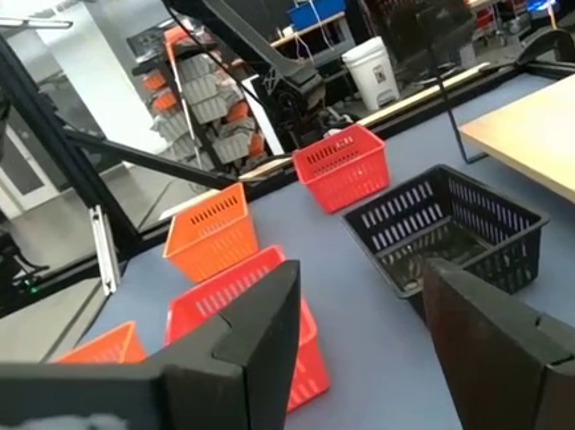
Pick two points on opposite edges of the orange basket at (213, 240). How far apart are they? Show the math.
Physical span ≈ 10.7 cm
Edges: (168, 258), (249, 216)
Apparent span = √((249 - 168)² + (258 - 216)²) = 91 px
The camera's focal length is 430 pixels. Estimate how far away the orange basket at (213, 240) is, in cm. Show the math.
Distance from the camera = focal length × physical span / apparent span = 430 × 10.7 / 91 = 50.6 cm
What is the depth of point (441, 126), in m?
0.64
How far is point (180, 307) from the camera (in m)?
0.38
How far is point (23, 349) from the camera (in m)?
2.56
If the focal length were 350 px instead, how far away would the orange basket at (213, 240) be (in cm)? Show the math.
Distance from the camera = focal length × physical span / apparent span = 350 × 10.7 / 91 = 41.2 cm
